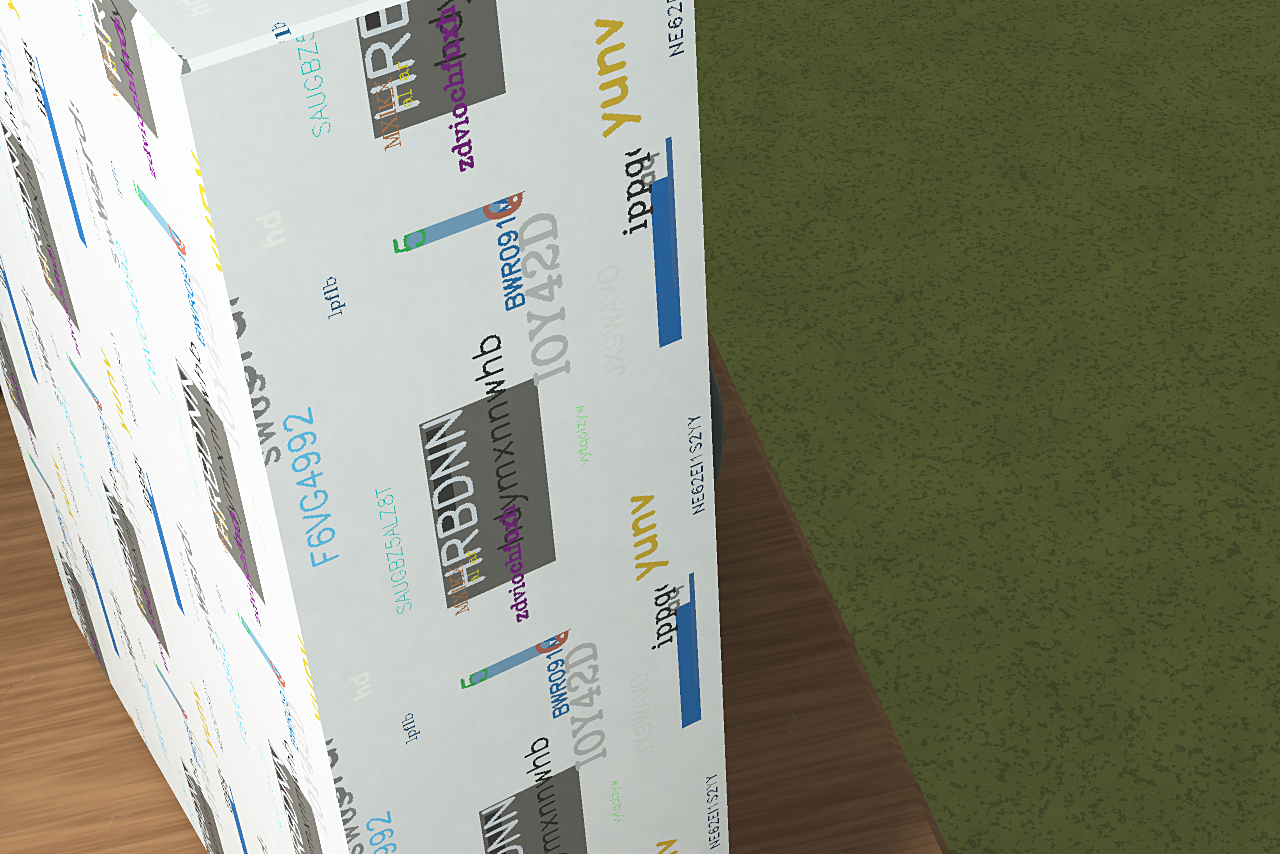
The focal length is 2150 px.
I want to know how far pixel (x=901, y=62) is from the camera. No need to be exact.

92 inches.

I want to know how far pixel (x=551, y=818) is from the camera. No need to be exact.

11 inches.

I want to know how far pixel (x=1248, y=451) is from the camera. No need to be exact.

72 inches.

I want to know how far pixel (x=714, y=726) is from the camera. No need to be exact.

11 inches.

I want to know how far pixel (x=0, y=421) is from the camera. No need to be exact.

19 inches.

